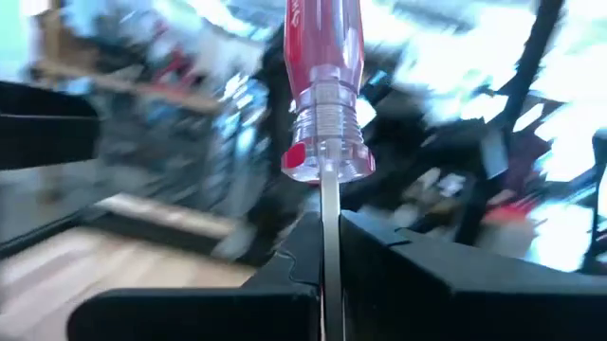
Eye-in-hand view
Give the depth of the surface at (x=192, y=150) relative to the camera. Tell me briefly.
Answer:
The range from the camera to the surface at (x=192, y=150) is 218.8 centimeters.
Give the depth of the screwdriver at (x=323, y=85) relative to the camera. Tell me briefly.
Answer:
The range from the camera to the screwdriver at (x=323, y=85) is 10.3 centimeters.
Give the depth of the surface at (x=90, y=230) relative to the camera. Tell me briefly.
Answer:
The range from the camera to the surface at (x=90, y=230) is 58.9 centimeters.
